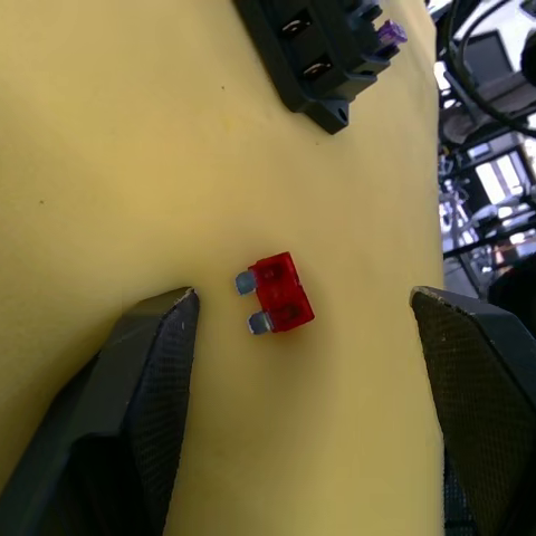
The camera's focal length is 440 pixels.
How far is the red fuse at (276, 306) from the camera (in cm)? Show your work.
True span ≈ 1.7 cm
Edges: (261, 261), (285, 331)
Apparent span = √((285 − 261)² + (331 − 261)²) = 74 px
Distance = focal length × true span / apparent span = 440 × 1.7 / 74 = 10.1 cm
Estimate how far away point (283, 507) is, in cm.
9.2
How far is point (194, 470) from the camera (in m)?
0.080
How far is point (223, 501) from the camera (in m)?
0.081
